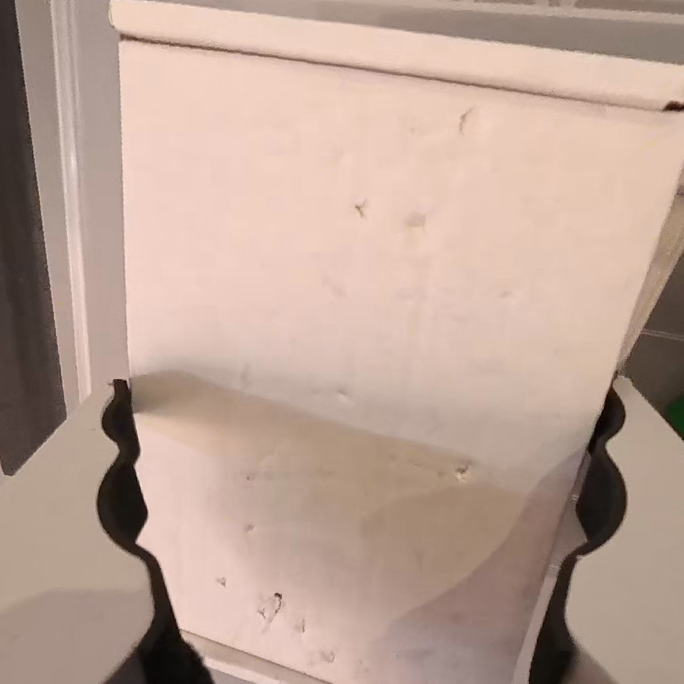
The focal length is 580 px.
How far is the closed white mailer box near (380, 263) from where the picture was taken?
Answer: 11.5 centimeters
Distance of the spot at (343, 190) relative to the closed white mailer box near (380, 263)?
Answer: 1.5 centimeters
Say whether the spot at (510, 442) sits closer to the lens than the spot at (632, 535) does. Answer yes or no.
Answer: no
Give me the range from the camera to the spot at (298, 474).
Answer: 13.0 centimeters
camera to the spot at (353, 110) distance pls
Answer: 11.1 centimeters
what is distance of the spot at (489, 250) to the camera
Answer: 10.8 centimeters
